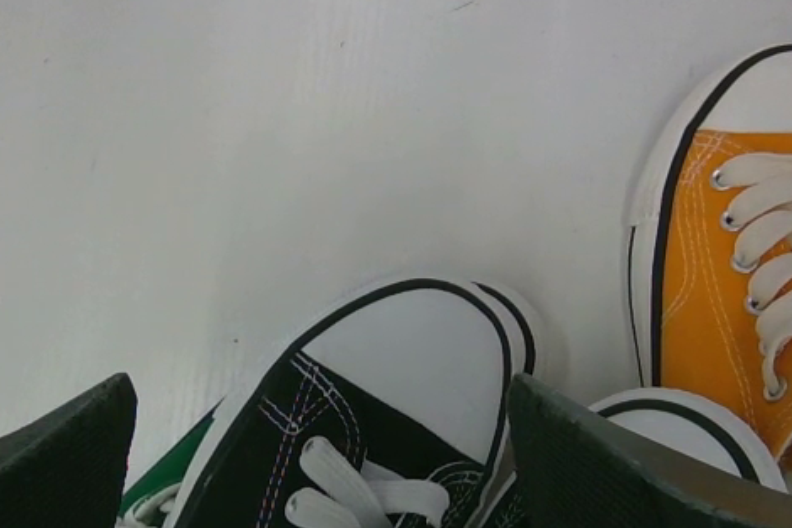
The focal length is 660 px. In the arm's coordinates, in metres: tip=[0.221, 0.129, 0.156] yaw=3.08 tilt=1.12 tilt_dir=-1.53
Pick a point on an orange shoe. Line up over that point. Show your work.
Orange shoe: at (750, 210)
Spot straight below the gripper: (355, 407)
Gap right in the picture ≈ 0.140 m
Gap up in the picture ≈ 0.071 m
Picture right, in the arm's axes = (cos(yaw), sin(yaw)) = (cos(3.08), sin(3.08)) = (-0.998, 0.062)
Picture up, in the arm's axes = (-sin(yaw), cos(yaw)) = (-0.062, -0.998)
Move = gap right · picture right + gap up · picture up = 0.140 · (-0.998, 0.062) + 0.071 · (-0.062, -0.998) = (-0.144, -0.062) m
New position = tip + move = (0.221, 0.129) + (-0.144, -0.062) = (0.077, 0.067) m
Distance to move = √((-0.144)² + (-0.062)²) = 0.157 m
Lined up before moving (within 0.02 m)? 0.157 ≥ 0.02, so no
